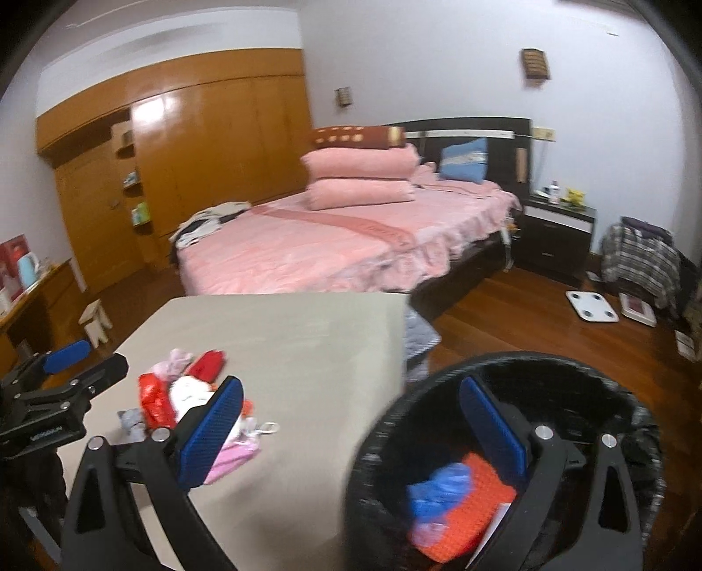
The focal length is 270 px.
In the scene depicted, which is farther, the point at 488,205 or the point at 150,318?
the point at 488,205

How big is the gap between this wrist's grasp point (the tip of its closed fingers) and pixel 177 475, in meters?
0.09

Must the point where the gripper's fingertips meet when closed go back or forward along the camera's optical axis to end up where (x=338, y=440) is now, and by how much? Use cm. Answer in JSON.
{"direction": "forward", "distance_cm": 12.2}

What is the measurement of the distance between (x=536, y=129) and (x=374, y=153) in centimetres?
126.7

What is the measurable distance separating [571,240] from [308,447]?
170.7cm

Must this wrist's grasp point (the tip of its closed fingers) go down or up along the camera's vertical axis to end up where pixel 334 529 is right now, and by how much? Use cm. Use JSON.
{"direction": "down", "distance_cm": 15.7}

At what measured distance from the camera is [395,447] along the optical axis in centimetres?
23.2

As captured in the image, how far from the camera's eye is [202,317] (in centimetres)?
50.4

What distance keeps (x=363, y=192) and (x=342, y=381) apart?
1230mm

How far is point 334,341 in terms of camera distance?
396mm

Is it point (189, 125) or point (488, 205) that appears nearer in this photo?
point (488, 205)

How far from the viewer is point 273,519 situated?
0.573 ft

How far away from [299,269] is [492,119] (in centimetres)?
187.9

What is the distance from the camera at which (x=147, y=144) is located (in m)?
1.95

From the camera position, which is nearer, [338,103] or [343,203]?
[343,203]

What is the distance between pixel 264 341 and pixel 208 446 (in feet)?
1.15

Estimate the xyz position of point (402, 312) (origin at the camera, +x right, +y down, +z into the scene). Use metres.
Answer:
(0.088, 0.023, 0.466)

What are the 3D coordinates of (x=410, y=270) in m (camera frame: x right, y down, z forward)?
(0.215, -0.107, 0.973)

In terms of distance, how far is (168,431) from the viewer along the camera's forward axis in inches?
2.65

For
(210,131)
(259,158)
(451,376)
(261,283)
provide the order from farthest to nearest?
(259,158)
(210,131)
(261,283)
(451,376)

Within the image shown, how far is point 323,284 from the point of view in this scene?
77.5 centimetres

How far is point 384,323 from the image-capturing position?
0.42 metres

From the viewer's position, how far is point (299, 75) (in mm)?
2703

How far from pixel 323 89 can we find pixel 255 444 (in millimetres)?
3792

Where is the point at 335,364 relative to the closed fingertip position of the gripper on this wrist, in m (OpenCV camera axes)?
(-0.022, 0.050, 0.224)

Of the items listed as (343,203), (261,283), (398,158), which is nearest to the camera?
(261,283)

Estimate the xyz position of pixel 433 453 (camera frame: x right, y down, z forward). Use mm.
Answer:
(96, 181, 271)
